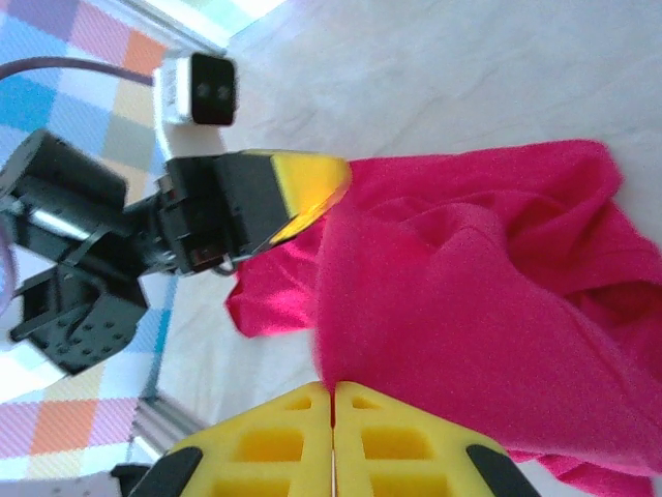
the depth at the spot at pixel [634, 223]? 11.0 inches
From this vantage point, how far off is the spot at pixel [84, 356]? 11.6 inches
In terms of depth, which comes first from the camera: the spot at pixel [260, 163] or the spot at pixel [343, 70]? the spot at pixel [260, 163]
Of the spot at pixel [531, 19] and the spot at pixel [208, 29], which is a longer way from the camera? the spot at pixel [208, 29]
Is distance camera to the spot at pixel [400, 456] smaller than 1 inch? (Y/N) N
